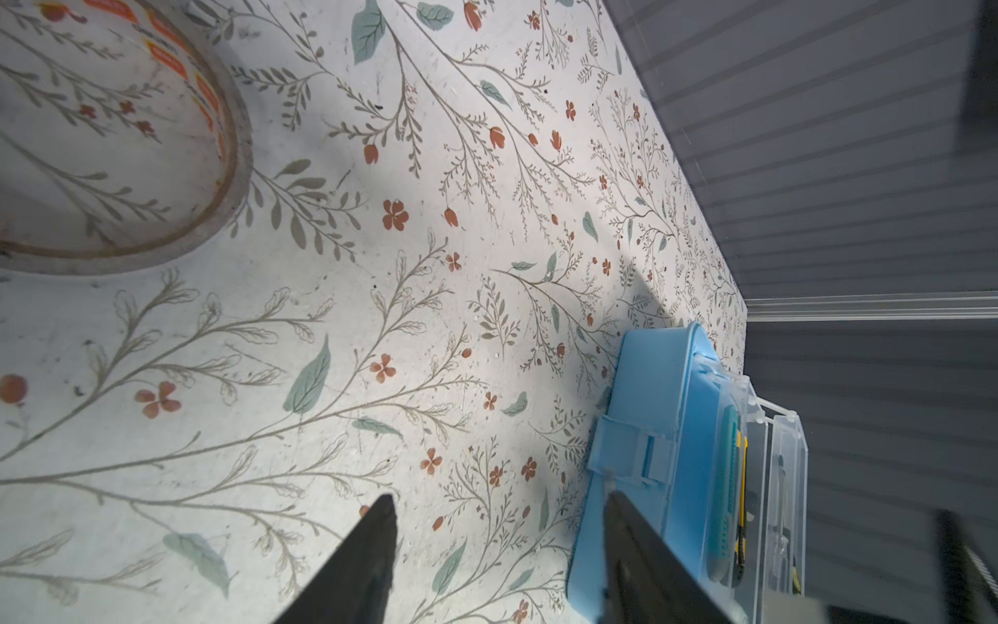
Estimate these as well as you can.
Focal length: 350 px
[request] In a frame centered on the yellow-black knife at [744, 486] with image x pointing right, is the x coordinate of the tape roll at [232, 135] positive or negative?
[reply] negative
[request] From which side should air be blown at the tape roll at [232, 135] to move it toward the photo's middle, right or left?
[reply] left
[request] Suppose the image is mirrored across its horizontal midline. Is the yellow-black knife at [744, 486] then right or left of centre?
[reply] right
